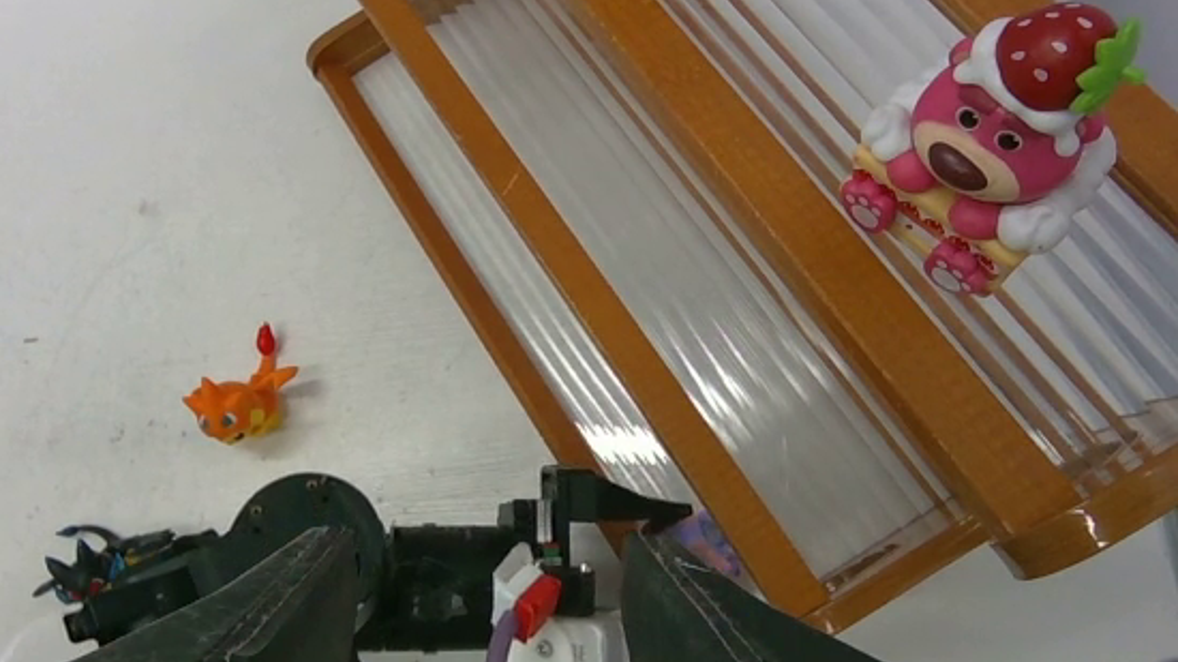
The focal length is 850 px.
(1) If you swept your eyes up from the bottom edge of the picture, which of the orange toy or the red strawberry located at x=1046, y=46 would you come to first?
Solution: The orange toy
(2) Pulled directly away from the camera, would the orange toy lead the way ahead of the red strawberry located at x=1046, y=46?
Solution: Yes
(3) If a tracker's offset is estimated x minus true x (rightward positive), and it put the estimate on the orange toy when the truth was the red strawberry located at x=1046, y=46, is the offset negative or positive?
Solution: Negative
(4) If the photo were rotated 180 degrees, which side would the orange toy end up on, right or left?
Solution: Right
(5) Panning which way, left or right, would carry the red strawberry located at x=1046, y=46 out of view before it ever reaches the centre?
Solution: Left
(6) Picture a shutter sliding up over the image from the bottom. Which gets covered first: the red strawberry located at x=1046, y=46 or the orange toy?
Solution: The orange toy
